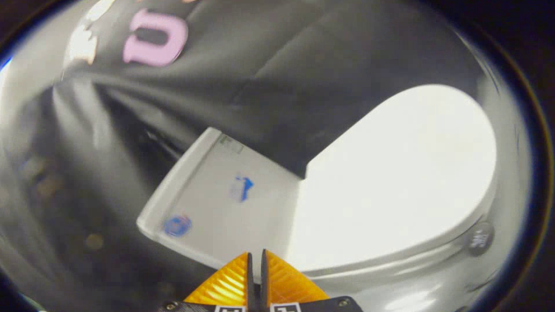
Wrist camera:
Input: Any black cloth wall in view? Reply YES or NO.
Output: YES
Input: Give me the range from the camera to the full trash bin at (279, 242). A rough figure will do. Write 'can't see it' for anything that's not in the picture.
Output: can't see it
